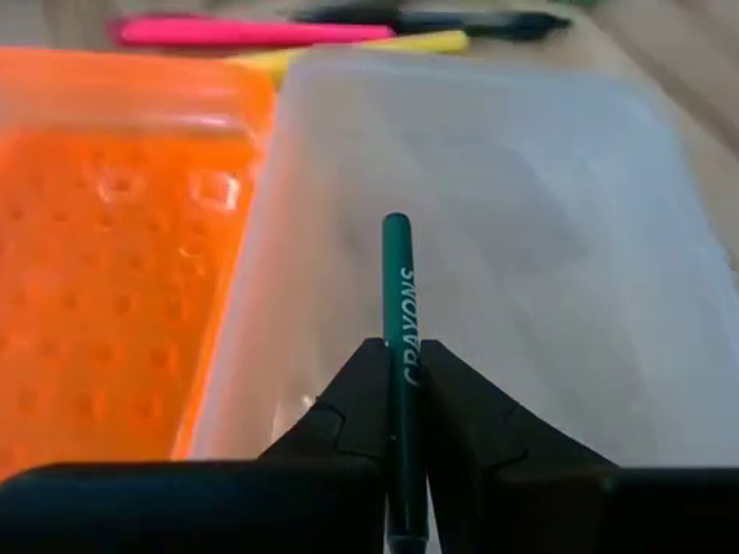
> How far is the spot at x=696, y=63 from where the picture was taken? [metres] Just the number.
0.258
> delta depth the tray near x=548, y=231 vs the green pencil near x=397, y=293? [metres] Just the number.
0.087
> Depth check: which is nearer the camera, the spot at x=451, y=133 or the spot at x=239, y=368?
spot at x=239, y=368
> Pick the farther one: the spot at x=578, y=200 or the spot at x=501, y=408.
spot at x=578, y=200
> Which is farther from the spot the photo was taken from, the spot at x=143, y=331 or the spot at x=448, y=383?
spot at x=143, y=331
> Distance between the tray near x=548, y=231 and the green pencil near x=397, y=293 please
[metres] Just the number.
0.109
